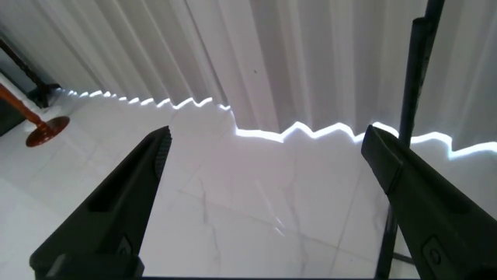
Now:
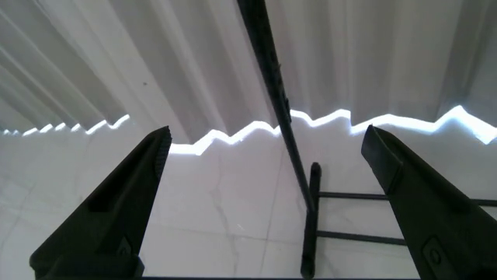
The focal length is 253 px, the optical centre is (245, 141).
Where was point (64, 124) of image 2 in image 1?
[151, 100]
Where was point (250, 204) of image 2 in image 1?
[324, 210]
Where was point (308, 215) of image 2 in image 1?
[385, 235]
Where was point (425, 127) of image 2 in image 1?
out of view
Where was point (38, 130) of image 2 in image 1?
[127, 100]
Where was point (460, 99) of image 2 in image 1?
out of view
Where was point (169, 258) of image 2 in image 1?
[241, 242]
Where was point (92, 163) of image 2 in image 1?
[175, 140]
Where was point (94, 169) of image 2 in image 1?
[176, 146]
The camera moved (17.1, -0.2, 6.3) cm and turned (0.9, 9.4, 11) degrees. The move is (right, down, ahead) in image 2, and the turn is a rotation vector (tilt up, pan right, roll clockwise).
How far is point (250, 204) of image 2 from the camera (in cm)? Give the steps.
In image 1: (324, 210)
Lens distortion: small
Without the rotation = (324, 210) rotated by (-0.9, -9.4, -11) degrees = (292, 200)
Disparity in x = 292 - 250 = 42 px
Pixels from centre = 292 - 245 = 47 px
Depth = (focal length · move right - pixels from centre · move ahead) / disparity = (253 · 17.1 - 47 · 6.3) / 42 = (4326.3 - 296.1) / 42 = 4030.2 / 42 = 96.0 cm
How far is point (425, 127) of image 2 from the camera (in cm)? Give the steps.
In image 1: out of view, so can't triangulate
Estimated depth ≈ 95.5 cm
